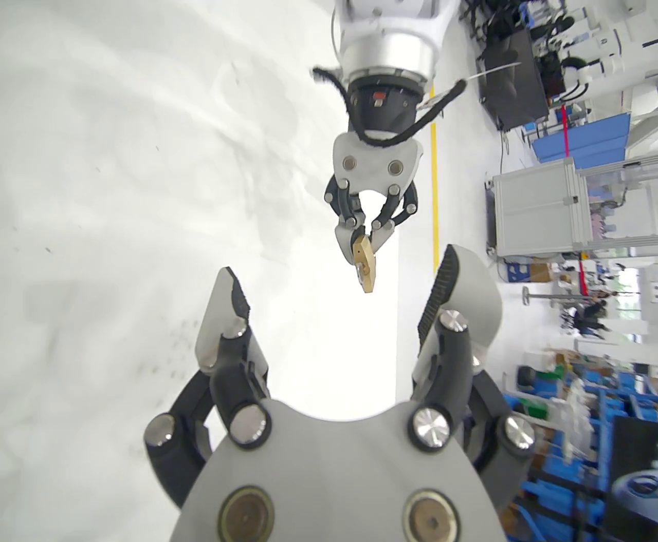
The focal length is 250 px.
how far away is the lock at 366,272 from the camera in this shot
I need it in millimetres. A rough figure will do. 220 millimeters
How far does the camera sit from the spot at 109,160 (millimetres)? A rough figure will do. 225 millimeters
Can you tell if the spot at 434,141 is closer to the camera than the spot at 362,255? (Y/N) N
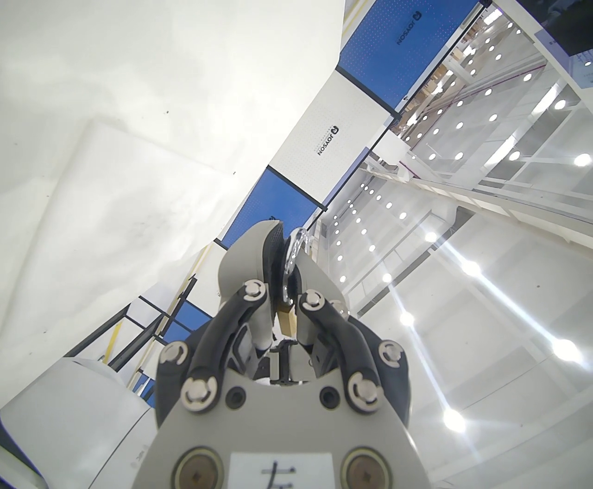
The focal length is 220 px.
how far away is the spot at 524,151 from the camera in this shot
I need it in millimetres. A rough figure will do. 4986 millimeters
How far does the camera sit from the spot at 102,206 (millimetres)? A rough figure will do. 173 millimeters
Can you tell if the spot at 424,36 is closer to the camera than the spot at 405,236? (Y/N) Y
